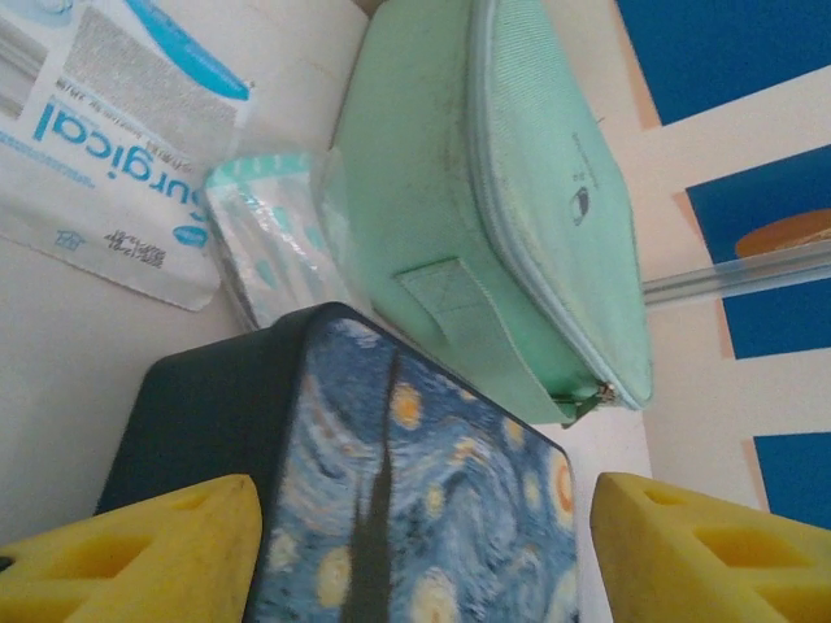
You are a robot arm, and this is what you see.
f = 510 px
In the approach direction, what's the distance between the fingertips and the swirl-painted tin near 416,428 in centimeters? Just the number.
4.5

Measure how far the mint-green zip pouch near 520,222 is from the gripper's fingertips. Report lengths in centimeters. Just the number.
13.3

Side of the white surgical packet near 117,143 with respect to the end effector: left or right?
left

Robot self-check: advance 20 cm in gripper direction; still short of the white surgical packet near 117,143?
No.

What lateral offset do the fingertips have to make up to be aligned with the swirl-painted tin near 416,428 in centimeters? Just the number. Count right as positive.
-0.2

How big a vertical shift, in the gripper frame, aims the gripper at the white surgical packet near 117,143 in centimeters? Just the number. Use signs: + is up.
+5.0

